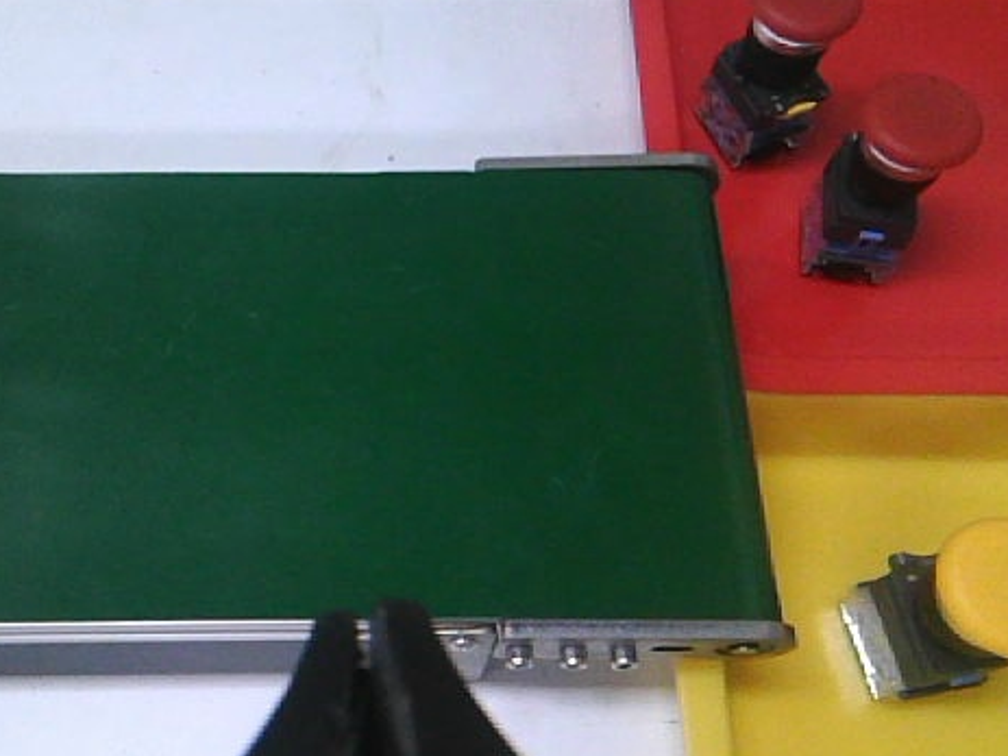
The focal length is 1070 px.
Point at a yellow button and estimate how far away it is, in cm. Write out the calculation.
Location: (1002, 567)
Endpoints: (1001, 519), (1001, 654)
Apparent size = 654 - 519 = 135 px
Real size ≈ 3.6 cm
Depth = focal length * real size / apparent size = 1070 * 3.6 / 135 = 28.5 cm
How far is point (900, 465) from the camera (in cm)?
37.8
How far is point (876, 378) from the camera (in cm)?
36.0
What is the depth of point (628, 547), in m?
0.301
